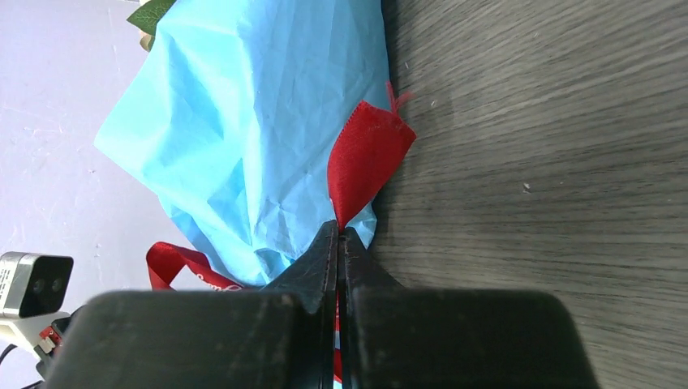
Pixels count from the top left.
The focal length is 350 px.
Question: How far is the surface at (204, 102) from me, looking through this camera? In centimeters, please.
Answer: 16.4 centimeters.

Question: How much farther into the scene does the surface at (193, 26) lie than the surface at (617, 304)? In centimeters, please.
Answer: 2.8 centimeters.

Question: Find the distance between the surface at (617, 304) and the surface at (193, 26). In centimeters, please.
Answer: 17.4 centimeters.

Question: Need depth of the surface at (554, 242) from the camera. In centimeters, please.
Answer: 11.9 centimeters.

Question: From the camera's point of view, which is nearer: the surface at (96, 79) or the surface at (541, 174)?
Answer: The surface at (541, 174).

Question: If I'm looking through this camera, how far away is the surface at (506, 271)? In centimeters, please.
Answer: 13.5 centimeters.

